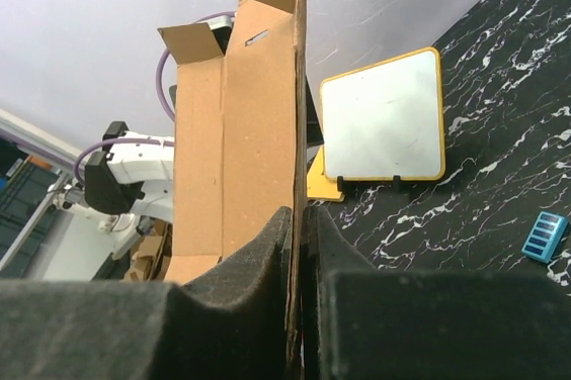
I'm curious how long the small blue striped block at 549,228 is. No need to be exact.
0.06 metres.
What's the 3D distance the small blue striped block at 549,228 to the cardboard at 240,97? No need to be exact.
0.39 metres.
Could you check which is nearer to the camera, the cardboard at 240,97 or the small blue striped block at 549,228?
The cardboard.
